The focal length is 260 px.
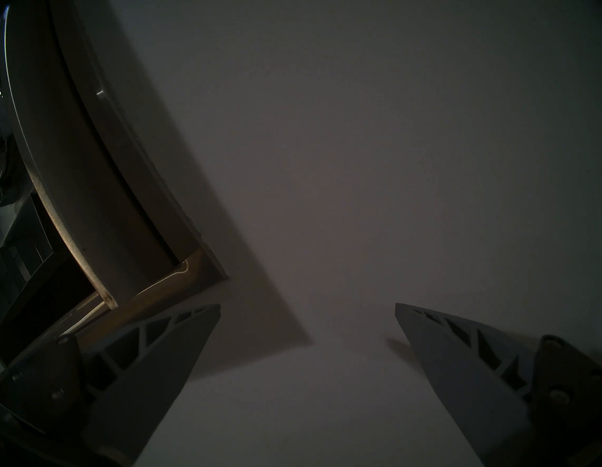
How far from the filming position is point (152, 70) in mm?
138

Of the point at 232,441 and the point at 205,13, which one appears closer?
the point at 205,13

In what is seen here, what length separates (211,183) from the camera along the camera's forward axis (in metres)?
0.15

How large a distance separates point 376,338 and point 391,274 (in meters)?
0.05

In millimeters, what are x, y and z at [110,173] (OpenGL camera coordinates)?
(-123, 39, -154)

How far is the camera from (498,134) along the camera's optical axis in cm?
12.8

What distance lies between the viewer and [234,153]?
14.9cm

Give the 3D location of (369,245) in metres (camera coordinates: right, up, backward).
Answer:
(0.042, -0.007, -0.157)

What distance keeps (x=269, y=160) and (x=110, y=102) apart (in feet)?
0.36

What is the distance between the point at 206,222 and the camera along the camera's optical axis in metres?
0.16

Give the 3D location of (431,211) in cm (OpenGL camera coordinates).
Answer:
(7.7, 1.3, -14.6)

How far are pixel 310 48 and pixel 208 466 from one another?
42.2cm

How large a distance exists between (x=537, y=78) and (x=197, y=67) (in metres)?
0.20

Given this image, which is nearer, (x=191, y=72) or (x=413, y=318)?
(x=413, y=318)

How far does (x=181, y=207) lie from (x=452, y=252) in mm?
174

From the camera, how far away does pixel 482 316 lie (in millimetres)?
163

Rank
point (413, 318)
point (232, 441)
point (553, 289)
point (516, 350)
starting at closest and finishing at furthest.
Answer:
point (516, 350)
point (413, 318)
point (553, 289)
point (232, 441)

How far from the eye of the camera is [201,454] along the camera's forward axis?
0.25 metres

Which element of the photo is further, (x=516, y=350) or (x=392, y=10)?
(x=392, y=10)

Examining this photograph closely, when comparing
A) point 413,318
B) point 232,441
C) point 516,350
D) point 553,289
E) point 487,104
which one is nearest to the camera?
point 516,350

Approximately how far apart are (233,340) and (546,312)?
240 millimetres

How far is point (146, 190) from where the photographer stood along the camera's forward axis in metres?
0.16

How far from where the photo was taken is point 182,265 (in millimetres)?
170
